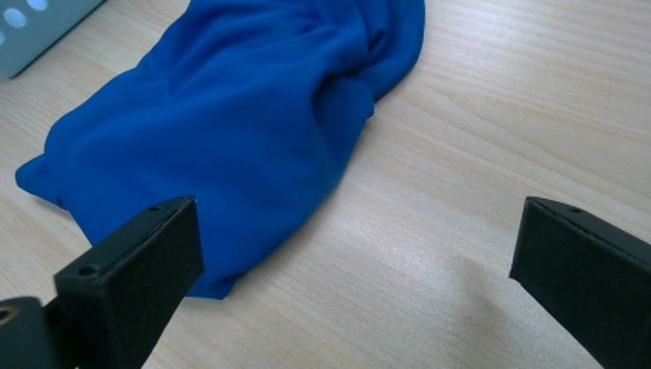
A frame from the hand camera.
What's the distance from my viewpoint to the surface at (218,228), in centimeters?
12.0 cm
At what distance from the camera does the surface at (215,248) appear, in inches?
4.6 in
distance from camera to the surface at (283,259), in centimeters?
12.8 cm
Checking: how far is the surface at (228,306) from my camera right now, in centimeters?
12.3 cm
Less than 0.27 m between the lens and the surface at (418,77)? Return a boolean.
true
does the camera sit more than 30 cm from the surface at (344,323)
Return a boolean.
false
